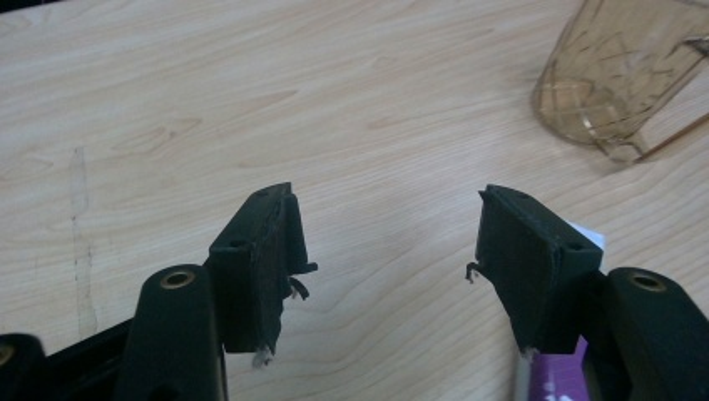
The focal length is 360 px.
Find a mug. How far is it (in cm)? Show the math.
Pixel: (622, 76)
Edges: (567, 24), (671, 96)
Apparent span = sqrt((671 - 567)^2 + (96 - 24)^2) = 126 px
Real span ≈ 7.0 cm
Distance from the camera = focal length * real span / apparent span = 360 * 7.0 / 126 = 20.0 cm
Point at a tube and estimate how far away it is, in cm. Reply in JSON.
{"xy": [559, 380], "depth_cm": 15.2}
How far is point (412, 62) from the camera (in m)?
0.289
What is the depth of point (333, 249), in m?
0.209
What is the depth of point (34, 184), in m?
0.233
